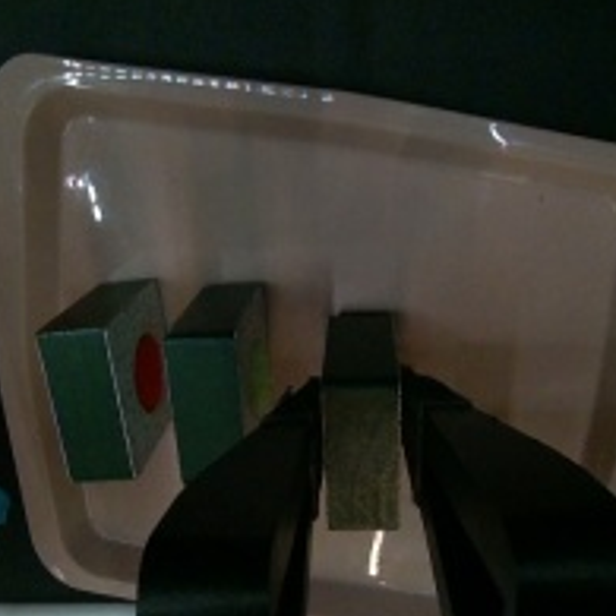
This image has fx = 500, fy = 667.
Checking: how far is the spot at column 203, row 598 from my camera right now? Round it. Roughly 7 cm from the viewpoint.
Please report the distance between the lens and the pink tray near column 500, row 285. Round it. Estimated at 15 cm.
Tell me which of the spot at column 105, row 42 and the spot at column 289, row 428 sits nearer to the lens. The closer one is the spot at column 289, row 428.
